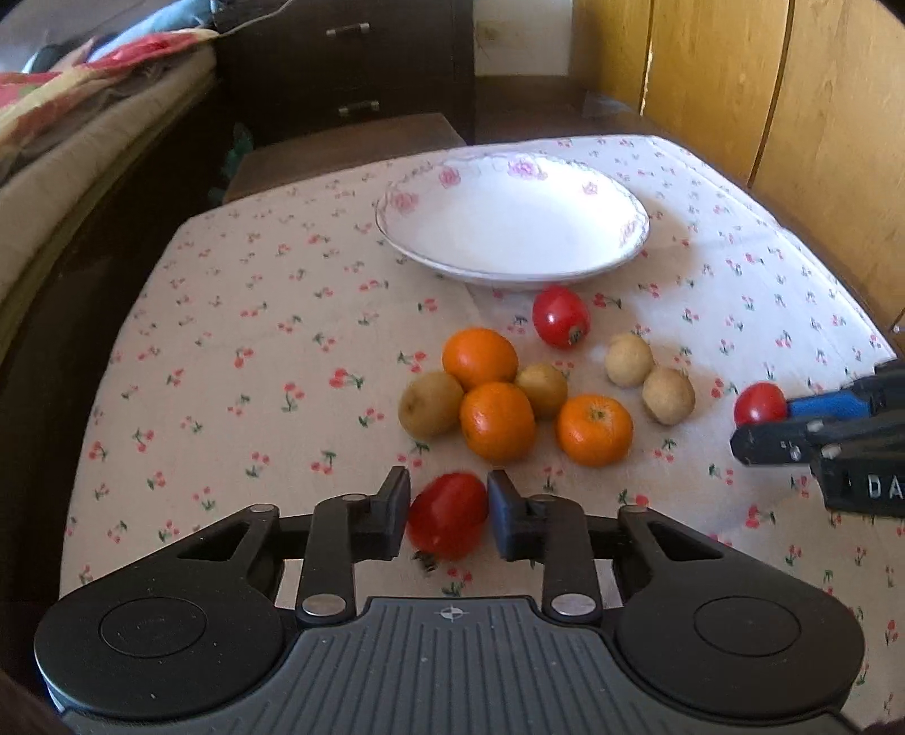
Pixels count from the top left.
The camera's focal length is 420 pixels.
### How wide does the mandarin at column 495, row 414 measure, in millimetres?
I'd say 30mm.

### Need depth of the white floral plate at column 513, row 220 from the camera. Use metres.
I'd say 0.299m.

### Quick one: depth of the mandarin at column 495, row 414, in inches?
I'd say 6.6in.

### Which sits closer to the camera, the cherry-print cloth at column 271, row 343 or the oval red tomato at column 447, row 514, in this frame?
Closer: the oval red tomato

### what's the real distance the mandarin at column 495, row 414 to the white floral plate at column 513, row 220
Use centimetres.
~19.1cm

